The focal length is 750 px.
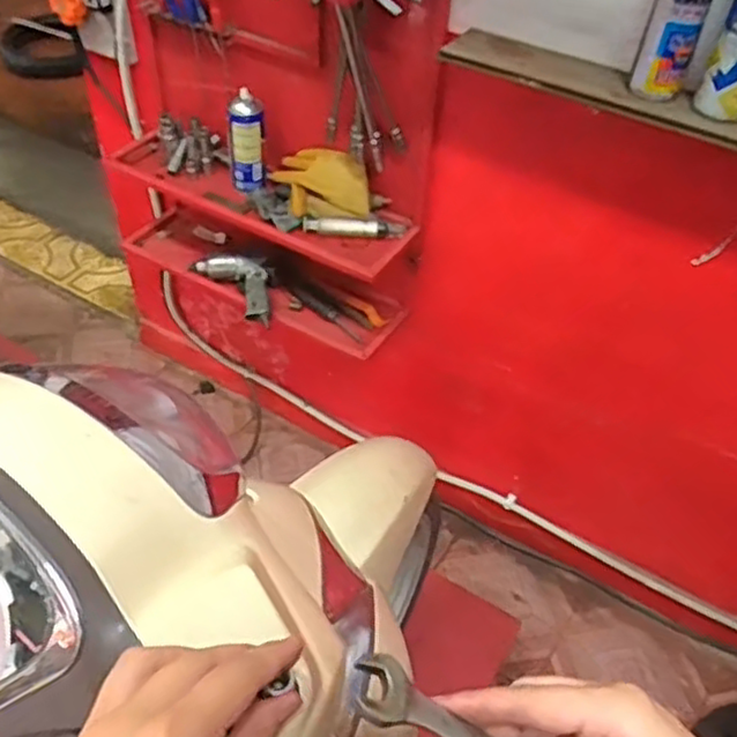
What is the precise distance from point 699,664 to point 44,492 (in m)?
1.562

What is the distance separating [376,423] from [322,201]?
1.926 ft

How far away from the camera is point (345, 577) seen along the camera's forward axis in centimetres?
67.1

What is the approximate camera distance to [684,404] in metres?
1.303

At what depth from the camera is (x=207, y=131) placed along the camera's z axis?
141.4cm

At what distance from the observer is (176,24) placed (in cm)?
129.2

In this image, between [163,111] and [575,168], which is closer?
[575,168]

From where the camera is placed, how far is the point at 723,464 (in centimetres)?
132.9

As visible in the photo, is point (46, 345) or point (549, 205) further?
point (46, 345)

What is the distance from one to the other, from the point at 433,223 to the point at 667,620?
981 millimetres

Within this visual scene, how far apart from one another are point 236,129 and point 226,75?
98 millimetres

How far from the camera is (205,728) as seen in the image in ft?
0.880

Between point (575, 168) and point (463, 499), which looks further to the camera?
point (463, 499)

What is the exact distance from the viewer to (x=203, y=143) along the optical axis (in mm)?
1389

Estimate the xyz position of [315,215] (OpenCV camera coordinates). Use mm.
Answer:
(-91, -264, 1300)

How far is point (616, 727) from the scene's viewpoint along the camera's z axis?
31.4cm

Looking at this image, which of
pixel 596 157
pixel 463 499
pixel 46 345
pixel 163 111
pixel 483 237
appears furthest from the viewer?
pixel 46 345

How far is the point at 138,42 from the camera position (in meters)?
1.389

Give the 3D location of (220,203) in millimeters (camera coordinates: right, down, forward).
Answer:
(-264, -293, 1340)

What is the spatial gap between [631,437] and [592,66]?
70.8cm

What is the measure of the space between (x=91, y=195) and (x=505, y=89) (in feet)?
6.047

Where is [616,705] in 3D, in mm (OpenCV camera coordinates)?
(105, 142, 319)

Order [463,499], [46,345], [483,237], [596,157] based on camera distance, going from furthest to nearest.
1. [46,345]
2. [463,499]
3. [483,237]
4. [596,157]
